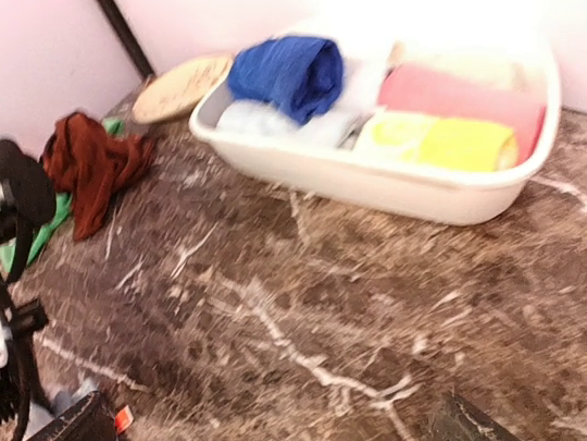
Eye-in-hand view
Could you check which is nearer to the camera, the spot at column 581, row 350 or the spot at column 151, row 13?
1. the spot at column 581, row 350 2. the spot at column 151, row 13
1. the spot at column 581, row 350
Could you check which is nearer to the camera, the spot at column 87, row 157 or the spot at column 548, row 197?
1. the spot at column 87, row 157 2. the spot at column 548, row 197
2. the spot at column 548, row 197
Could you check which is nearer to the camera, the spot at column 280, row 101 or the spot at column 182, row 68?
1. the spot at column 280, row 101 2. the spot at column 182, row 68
1. the spot at column 280, row 101
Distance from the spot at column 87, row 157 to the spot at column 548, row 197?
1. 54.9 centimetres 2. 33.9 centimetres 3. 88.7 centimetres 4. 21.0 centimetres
1. 54.9 centimetres
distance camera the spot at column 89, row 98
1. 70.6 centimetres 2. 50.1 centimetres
1. 70.6 centimetres
